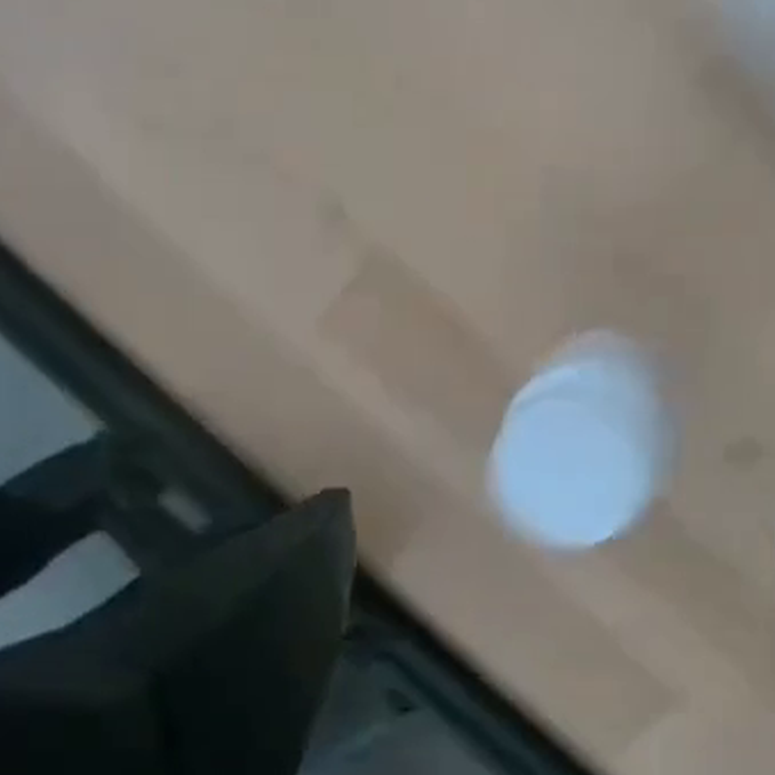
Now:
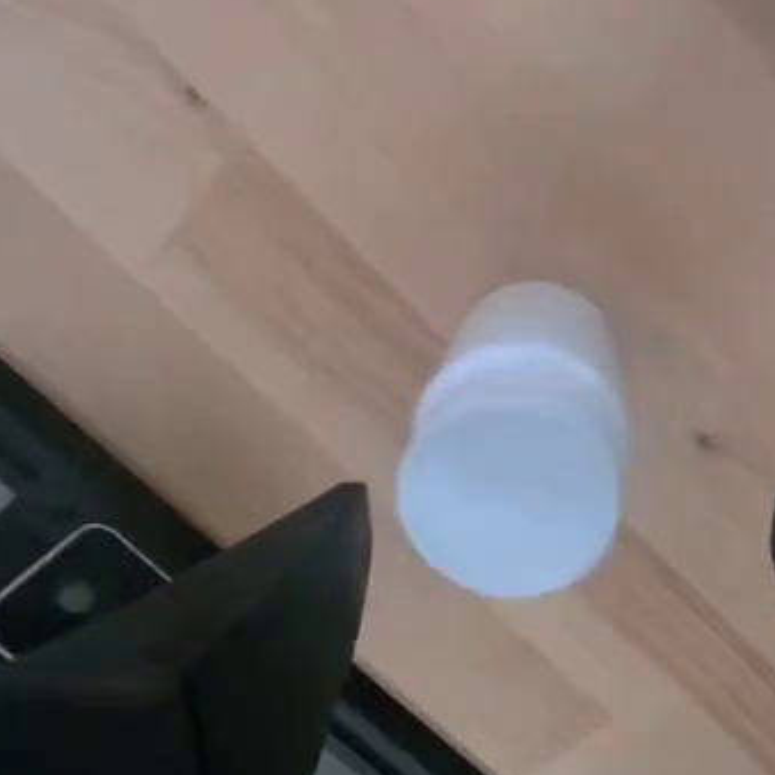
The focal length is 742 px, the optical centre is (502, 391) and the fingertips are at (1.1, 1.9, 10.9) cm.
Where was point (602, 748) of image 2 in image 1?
[676, 732]
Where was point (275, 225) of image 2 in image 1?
[401, 304]
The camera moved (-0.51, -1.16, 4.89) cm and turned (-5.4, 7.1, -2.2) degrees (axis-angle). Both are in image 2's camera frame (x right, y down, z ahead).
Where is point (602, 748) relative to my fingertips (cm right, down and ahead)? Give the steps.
Same point in image 1: (676, 732)
Lens distortion: small
With the camera's turn undone = (676, 732) rotated by (5.4, -7.1, 2.2) degrees = (566, 649)
Disparity in y = 649 - 748 = -99 px
Pixels from centre = 649 - 391 = 258 px
Depth = (focal length · move down - pixels from centre · move ahead) / disparity = (742 · (-1.16) - 258 · 4.89) / (-99) = (-860.72 - 1261.62) / (-99) = -2122.34 / (-99) = 21.4 cm
Right of the camera = (x - centre x) · depth / focal length = (602 - 502) · 21.4 / 742 = 2.9 cm
Down from the camera = (y - centre y) · depth / focal length = (748 - 391) · 21.4 / 742 = 10.3 cm
Offset = (right, down, depth) - fingertips = (2.9, 10.3, 21.4) - (1.1, 1.9, 10.9) = (1.8, 8.4, 10.5) cm
Is that point where the fingertips would close? no
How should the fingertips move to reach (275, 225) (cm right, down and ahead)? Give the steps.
Same point in image 1: (401, 304)
Lens distortion: small
With the camera's turn undone = (401, 304) rotated by (5.4, -7.1, 2.2) degrees = (308, 223)
Disparity in x = 308 - 275 = 33 px
Pixels from centre = 308 - 502 = -194 px
Depth = (focal length · move right - pixels from centre · move ahead) / disparity = (742 · (-0.51) - (-194) · 4.89) / 33 = (-378.42 - (-948.66)) / 33 = 570.24 / 33 = 17.3 cm
Right of the camera = (x - centre x) · depth / focal length = (275 - 502) · 17.3 / 742 = -5.3 cm
Down from the camera = (y - centre y) · depth / focal length = (225 - 391) · 17.3 / 742 = -3.9 cm
Offset = (right, down, depth) - fingertips = (-5.3, -3.9, 17.3) - (1.1, 1.9, 10.9) = (-6.4, -5.8, 6.4) cm
Is that point where the fingertips would close? no
